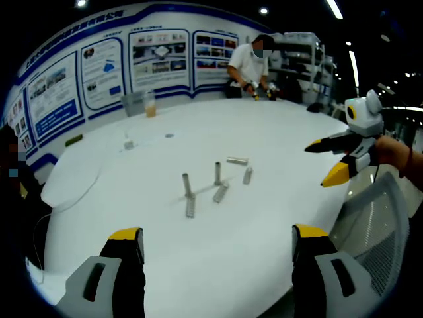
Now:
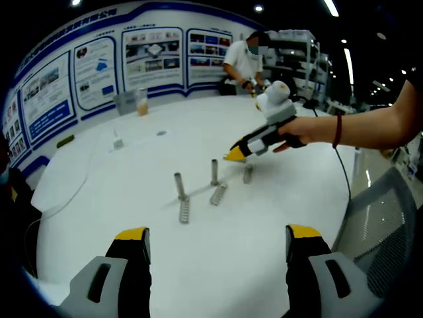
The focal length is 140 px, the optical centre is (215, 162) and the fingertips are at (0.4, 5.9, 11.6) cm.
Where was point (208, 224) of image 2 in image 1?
[211, 220]
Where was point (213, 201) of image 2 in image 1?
[215, 199]
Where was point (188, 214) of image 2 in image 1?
[194, 210]
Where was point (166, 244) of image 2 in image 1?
[172, 237]
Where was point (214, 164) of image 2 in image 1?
[218, 166]
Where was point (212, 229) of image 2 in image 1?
[214, 224]
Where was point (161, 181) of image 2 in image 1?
[169, 181]
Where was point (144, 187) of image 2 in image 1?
[153, 186]
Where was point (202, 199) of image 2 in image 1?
[206, 197]
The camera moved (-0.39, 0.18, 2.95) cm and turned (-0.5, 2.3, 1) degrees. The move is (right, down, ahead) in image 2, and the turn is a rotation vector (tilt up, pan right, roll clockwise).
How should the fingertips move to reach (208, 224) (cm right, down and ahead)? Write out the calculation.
Same point in image 1: (211, 220)
Lens distortion: small
With the camera's turn undone = (211, 220) rotated by (0.5, -2.3, -1) degrees = (206, 219)
Parallax in y = 219 − 224 = -5 px, too small to triangulate
Depth by eye ≈ 21.1 cm
Right of the camera ≈ -1.1 cm
Down from the camera ≈ 10.1 cm
Offset = (right, down, depth) − fingertips = (-1.1, 10.1, 21.1) − (0.4, 5.9, 11.6) = (-1.5, 4.2, 9.5) cm
Between the fingers? no
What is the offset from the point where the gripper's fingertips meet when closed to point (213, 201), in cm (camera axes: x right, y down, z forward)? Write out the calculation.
Same point in image 1: (215, 199)
Lens distortion: small
With the camera's turn undone = (215, 199) rotated by (0.5, -2.3, -1) degrees = (210, 198)
Parallax in x = 210 − 213 = -3 px, too small to triangulate
Depth by eye ≈ 24.3 cm
Right of the camera ≈ -0.3 cm
Down from the camera ≈ 7.0 cm
Offset = (right, down, depth) − fingertips = (-0.3, 7.0, 24.3) − (0.4, 5.9, 11.6) = (-0.7, 1.1, 12.7) cm
Between the fingers? no
